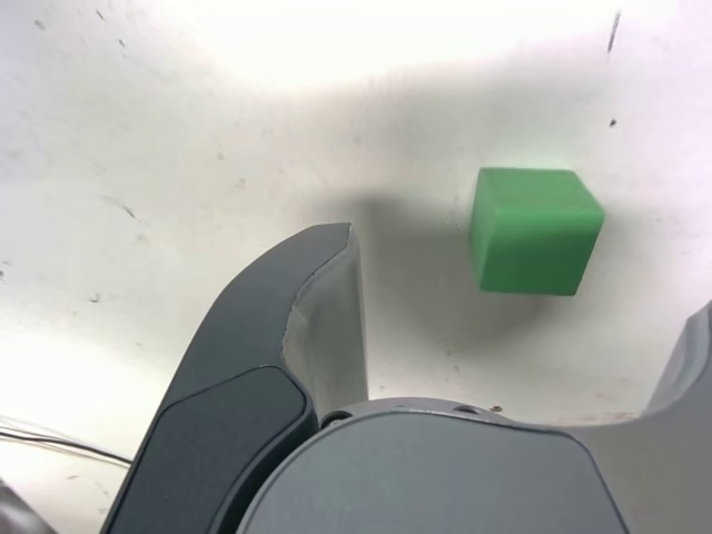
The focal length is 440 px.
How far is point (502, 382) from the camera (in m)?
0.269
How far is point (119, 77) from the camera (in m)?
0.184
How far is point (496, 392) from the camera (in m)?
0.275
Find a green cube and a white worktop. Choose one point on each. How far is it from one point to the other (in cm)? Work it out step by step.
Green cube: at (534, 229), depth ~ 16.1 cm
White worktop: at (200, 134), depth ~ 19.5 cm
Difference across the image ~ 14.4 cm
Depth difference = 19.5 - 16.1 = 3.4 cm
Distance = sqrt(difference across the image**2 + depth difference**2) = sqrt(14.4**2 + 3.4**2) = 14.8 cm
